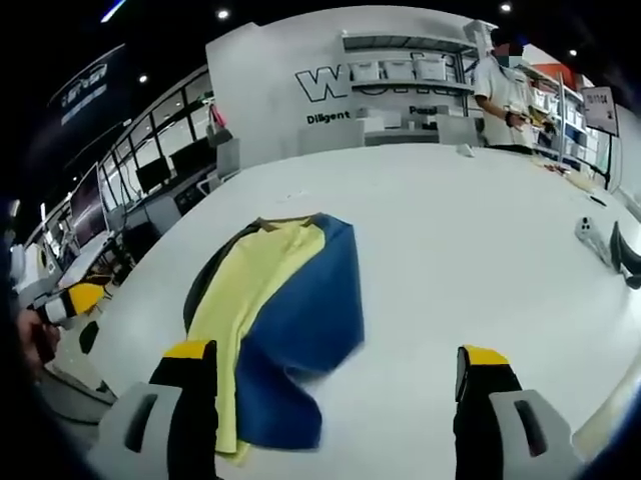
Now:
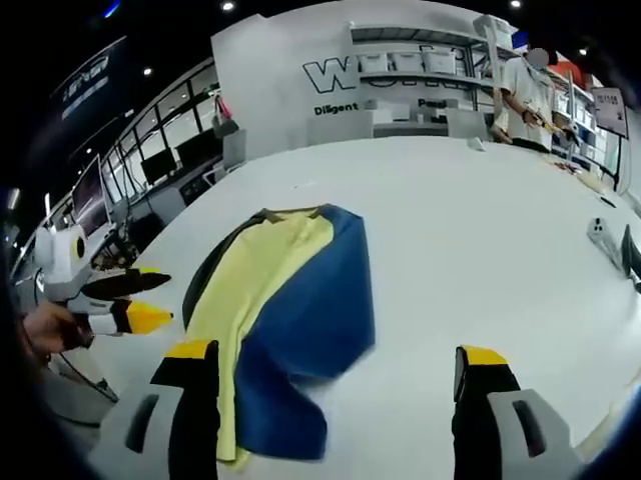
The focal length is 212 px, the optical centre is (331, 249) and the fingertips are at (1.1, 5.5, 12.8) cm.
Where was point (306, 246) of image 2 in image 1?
[300, 253]
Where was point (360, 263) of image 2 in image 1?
[350, 269]
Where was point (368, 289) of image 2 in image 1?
[357, 292]
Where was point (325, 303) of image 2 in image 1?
[317, 306]
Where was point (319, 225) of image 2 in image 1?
[312, 233]
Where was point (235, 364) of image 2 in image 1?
[236, 363]
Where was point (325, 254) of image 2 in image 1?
[317, 260]
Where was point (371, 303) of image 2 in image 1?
[360, 306]
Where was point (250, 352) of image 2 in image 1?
[248, 351]
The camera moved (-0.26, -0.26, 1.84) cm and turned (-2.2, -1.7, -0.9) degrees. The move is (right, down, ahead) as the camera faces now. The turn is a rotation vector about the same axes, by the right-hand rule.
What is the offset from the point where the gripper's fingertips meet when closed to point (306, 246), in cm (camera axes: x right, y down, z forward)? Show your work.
In image 1: (300, 253)
Lens distortion: small
Without the rotation = (300, 253) rotated by (2.2, 1.7, 0.9) degrees = (306, 244)
Disparity in y = 244 - 246 = -2 px, too small to triangulate
Estimated depth ~ 28.0 cm
Right of the camera = (x - centre x) * depth / focal length = (306 - 331) * 28.0 / 212 = -3.3 cm
Down from the camera = (y - centre y) * depth / focal length = (246 - 249) * 28.0 / 212 = -0.4 cm
Offset = (right, down, depth) - fingertips = (-3.3, -0.4, 28.0) - (1.1, 5.5, 12.8) = (-4.4, -5.9, 15.2) cm
Between the fingers? no
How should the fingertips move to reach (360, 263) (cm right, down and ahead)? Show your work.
In image 1: (350, 269)
Lens distortion: small
Without the rotation = (350, 269) rotated by (2.2, 1.7, 0.9) degrees = (356, 261)
Disparity in x = 356 - 360 = -4 px, too small to triangulate
Estimated depth ~ 26.2 cm
Right of the camera = (x - centre x) * depth / focal length = (360 - 331) * 26.2 / 212 = 3.6 cm
Down from the camera = (y - centre y) * depth / focal length = (263 - 249) * 26.2 / 212 = 1.7 cm
Offset = (right, down, depth) - fingertips = (3.6, 1.7, 26.2) - (1.1, 5.5, 12.8) = (2.5, -3.8, 13.4) cm
Between the fingers? no
